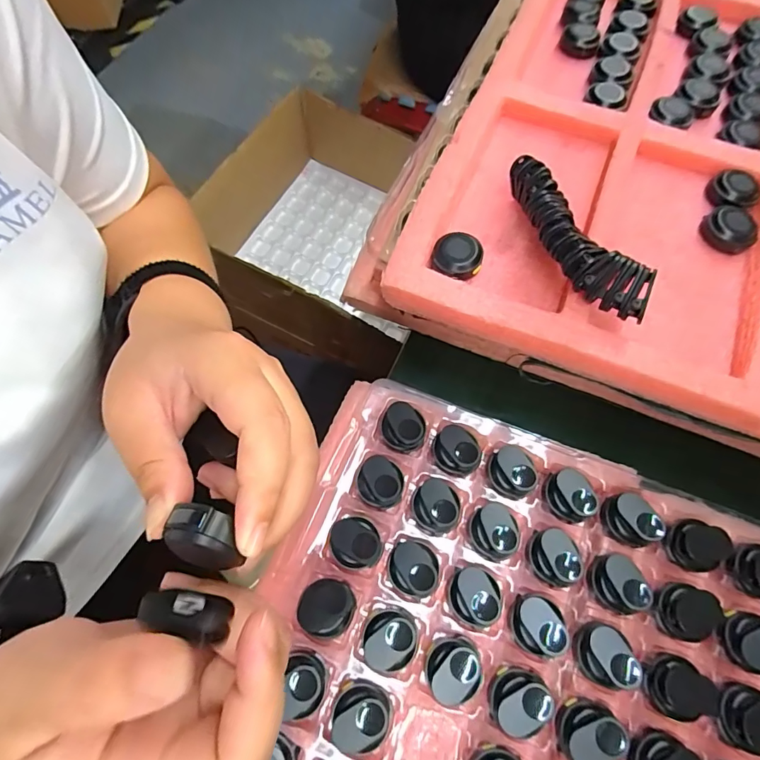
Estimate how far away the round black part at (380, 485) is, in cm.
26.7
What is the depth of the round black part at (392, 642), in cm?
23.4
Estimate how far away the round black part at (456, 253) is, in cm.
26.7
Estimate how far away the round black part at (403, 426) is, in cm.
28.2
